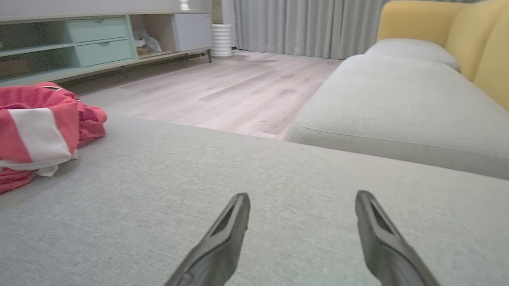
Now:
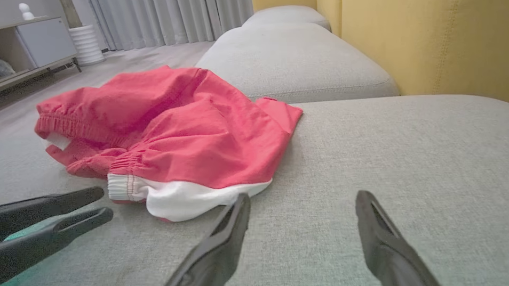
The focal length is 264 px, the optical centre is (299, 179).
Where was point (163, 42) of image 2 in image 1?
[283, 51]
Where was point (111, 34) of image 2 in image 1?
[242, 35]
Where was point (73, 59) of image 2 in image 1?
[208, 50]
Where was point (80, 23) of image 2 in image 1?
[222, 21]
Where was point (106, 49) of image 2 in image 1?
[235, 47]
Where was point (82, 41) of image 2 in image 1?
[219, 37]
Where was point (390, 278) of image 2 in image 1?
on the gripper
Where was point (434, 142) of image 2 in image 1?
out of view
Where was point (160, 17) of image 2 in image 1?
[288, 28]
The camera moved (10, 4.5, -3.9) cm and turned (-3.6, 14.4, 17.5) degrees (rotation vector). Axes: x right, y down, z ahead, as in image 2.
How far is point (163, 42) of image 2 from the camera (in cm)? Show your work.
Same point in image 1: (283, 51)
Lens distortion: small
Without the rotation = (283, 51) rotated by (3.6, -14.4, -17.5) degrees = (168, 43)
Parallax in x = 168 - 163 = 5 px, too small to triangulate
Estimated depth: about 328.1 cm
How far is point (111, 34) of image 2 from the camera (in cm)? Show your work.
Same point in image 1: (242, 35)
Lens distortion: too large to triangulate
Estimated depth: about 318.5 cm
